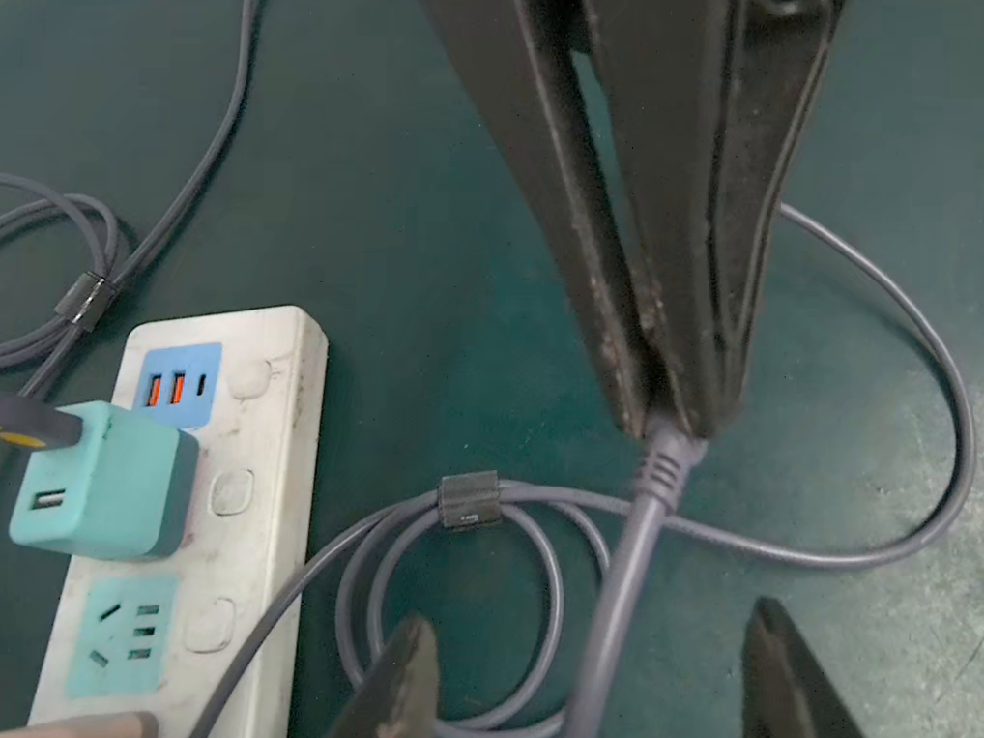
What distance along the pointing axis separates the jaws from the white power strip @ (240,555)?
around 0.102 m

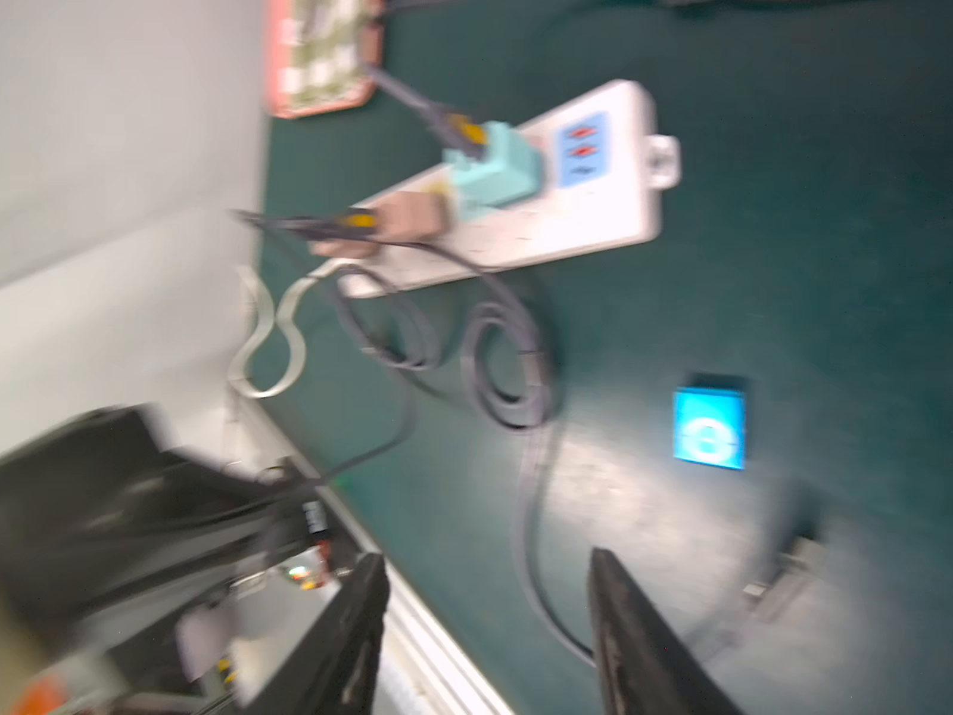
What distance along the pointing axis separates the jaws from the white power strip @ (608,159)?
around 0.185 m

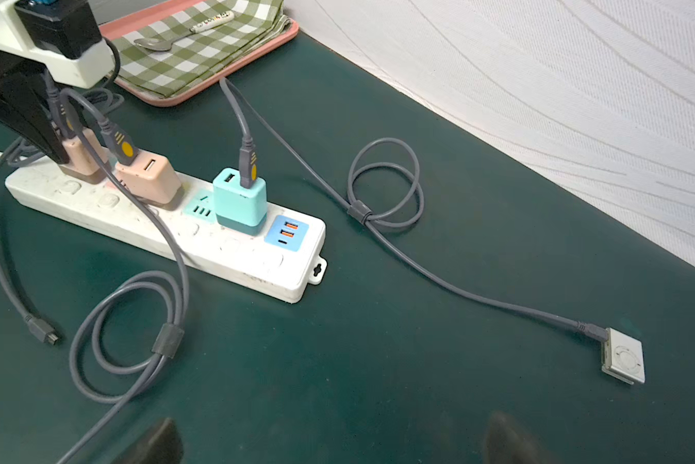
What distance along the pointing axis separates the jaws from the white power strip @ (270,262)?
around 0.212 m

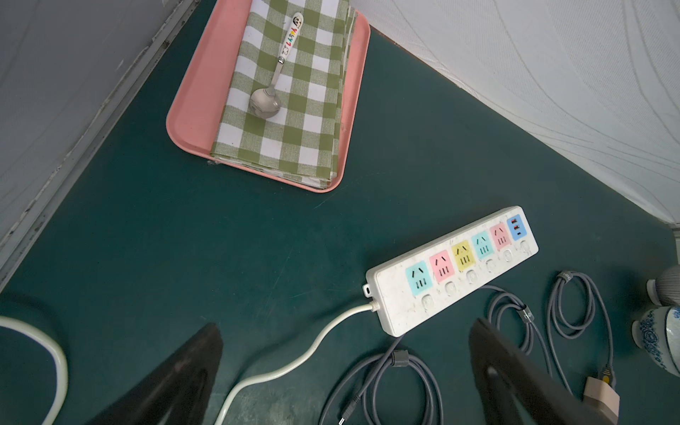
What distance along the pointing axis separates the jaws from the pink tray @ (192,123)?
around 0.239 m

